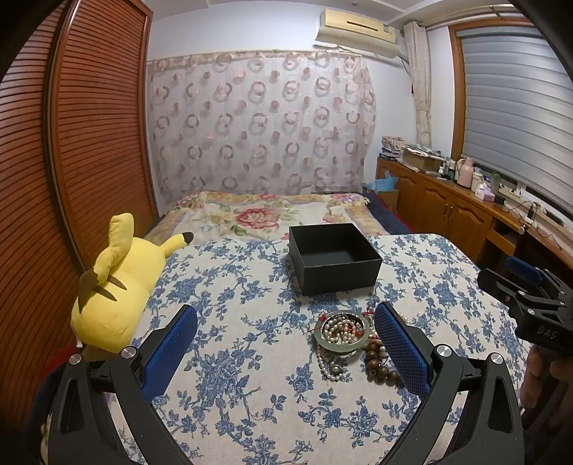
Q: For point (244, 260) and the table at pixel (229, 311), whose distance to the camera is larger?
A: Point (244, 260) sits farther back.
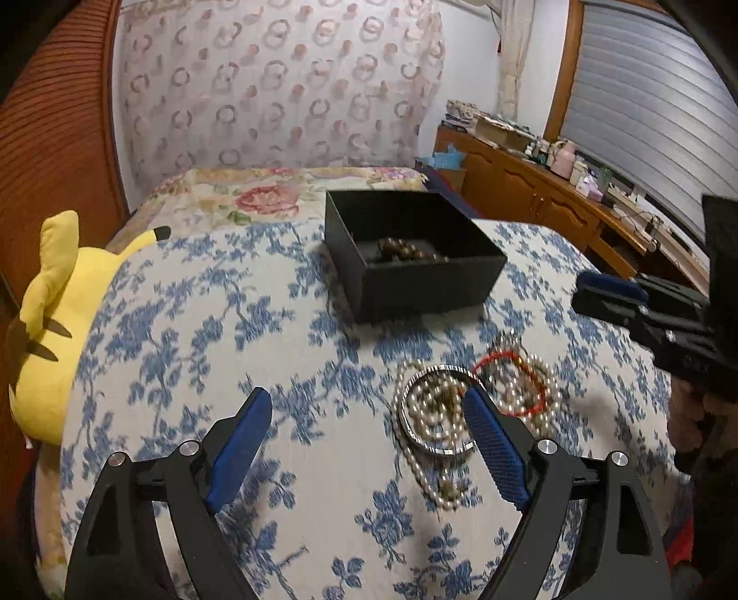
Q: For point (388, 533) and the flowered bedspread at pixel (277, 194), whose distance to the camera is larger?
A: The flowered bedspread at pixel (277, 194) sits farther back.
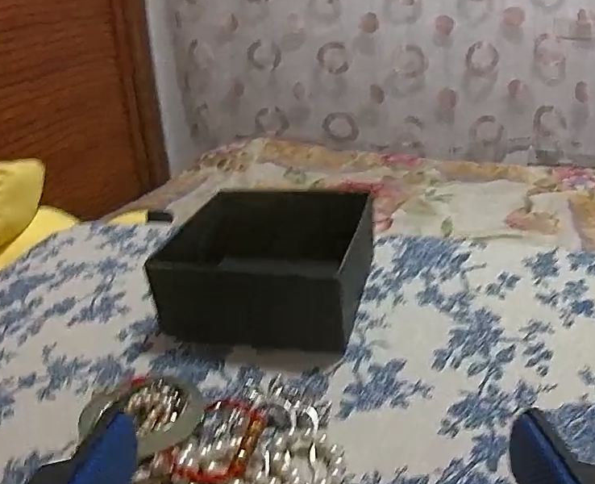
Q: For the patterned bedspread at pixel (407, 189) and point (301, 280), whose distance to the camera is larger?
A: The patterned bedspread at pixel (407, 189) sits farther back.
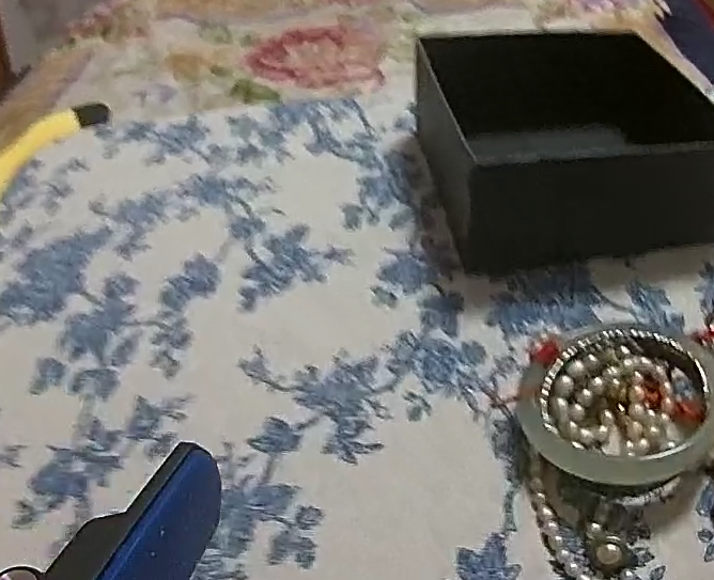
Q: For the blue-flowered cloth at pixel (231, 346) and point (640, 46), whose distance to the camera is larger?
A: Point (640, 46) sits farther back.
